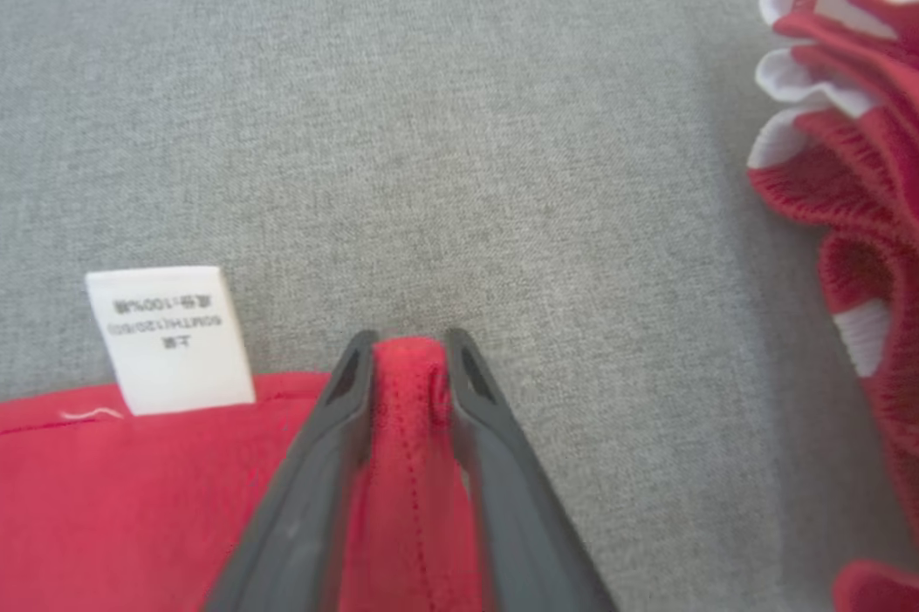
To fit around the white care label @ column 164, row 309, the fingers should spread 1.1 inches.
From the look of it, the white care label @ column 164, row 309 is 3.3 inches from the camera.
Seen from the camera, the garment @ column 55, row 504 lies at a depth of 3.8 inches.
